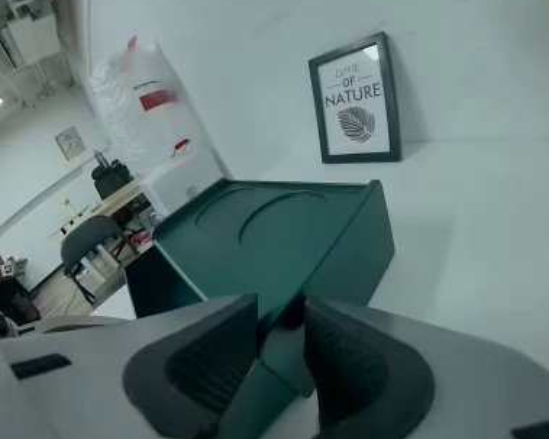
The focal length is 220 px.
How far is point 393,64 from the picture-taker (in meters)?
0.264

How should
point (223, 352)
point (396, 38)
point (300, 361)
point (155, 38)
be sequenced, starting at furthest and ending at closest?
point (155, 38)
point (396, 38)
point (300, 361)
point (223, 352)

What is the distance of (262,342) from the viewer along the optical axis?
4.24 inches

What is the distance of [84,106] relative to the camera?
311.4 centimetres

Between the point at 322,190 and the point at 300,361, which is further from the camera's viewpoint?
the point at 322,190

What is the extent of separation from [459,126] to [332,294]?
0.338 meters

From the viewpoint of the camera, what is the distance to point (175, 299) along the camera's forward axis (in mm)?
251

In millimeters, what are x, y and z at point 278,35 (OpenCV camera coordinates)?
(7, -365, 346)

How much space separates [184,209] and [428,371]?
0.294 m

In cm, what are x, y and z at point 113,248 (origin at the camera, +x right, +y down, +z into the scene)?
(-214.7, 44.3, 258.8)

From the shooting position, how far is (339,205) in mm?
166

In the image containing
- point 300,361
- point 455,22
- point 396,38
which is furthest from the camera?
point 396,38

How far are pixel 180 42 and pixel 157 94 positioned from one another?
0.713 ft

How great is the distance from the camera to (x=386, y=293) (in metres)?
0.167

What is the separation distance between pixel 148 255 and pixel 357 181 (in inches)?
12.26

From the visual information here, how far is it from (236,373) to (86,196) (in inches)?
195.01

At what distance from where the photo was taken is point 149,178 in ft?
2.464

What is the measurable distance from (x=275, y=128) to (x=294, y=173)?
17.0 cm

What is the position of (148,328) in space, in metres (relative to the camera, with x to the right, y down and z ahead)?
(-0.045, 0.041, 0.071)

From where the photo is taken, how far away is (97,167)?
2.532 meters

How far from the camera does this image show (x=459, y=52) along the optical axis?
0.623 ft

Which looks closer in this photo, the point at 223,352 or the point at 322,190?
the point at 223,352

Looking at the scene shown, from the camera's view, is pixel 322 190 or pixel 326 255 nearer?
pixel 326 255
